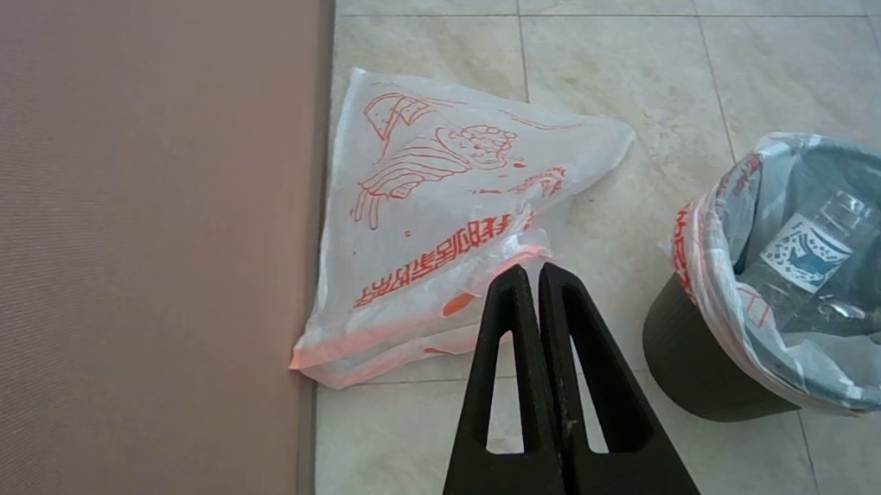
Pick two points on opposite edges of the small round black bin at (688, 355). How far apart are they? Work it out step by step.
Physical span ≈ 16.8 cm
Endpoints: (648, 313), (748, 419)
Apparent span = √((748 − 648)² + (419 − 313)²) = 146 px
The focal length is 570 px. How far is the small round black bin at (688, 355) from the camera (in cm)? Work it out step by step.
Distance = focal length × physical span / apparent span = 570 × 16.8 / 146 = 65.6 cm
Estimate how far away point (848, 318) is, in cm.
57.4
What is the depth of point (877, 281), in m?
0.564
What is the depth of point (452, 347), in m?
0.641
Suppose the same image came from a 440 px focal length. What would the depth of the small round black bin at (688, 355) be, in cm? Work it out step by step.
Distance = focal length × physical span / apparent span = 440 × 16.8 / 146 = 50.6 cm
